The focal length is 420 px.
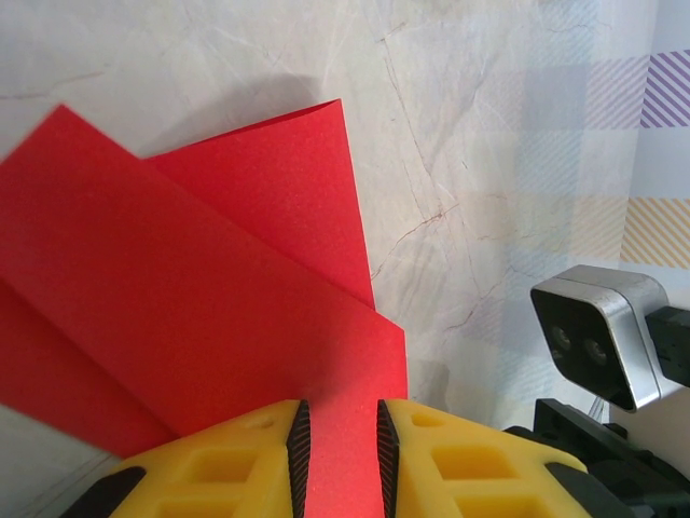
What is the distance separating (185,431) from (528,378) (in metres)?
0.243

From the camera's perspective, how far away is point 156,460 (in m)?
0.064

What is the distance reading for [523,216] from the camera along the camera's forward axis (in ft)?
0.682

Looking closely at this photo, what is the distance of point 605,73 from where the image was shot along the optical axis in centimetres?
30.3

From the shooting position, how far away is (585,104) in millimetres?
273

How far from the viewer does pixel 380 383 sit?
11.1 cm

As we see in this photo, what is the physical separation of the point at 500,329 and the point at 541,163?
0.292 feet

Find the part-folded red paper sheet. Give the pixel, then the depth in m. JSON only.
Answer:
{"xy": [216, 302], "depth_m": 0.073}

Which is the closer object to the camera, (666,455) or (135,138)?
(135,138)

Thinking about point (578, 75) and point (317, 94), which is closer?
point (317, 94)

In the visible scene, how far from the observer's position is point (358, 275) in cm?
10.2

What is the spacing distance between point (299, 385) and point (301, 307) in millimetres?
17

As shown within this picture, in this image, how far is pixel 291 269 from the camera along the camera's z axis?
8.3 centimetres

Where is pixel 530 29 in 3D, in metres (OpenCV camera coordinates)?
(0.082, -0.099, 0.179)

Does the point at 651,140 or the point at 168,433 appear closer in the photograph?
the point at 168,433

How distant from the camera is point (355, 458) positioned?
4.26 inches

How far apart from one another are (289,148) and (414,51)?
0.189 feet

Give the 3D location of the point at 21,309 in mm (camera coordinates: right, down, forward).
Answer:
(-42, 6, 55)
